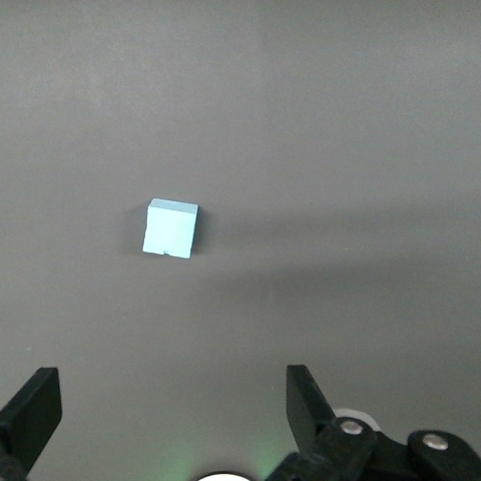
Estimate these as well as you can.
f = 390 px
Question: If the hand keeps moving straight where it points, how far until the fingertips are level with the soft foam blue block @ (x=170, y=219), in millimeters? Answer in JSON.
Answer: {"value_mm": 329}

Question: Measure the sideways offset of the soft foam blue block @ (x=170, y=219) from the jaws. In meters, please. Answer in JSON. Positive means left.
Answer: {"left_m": 0.03}

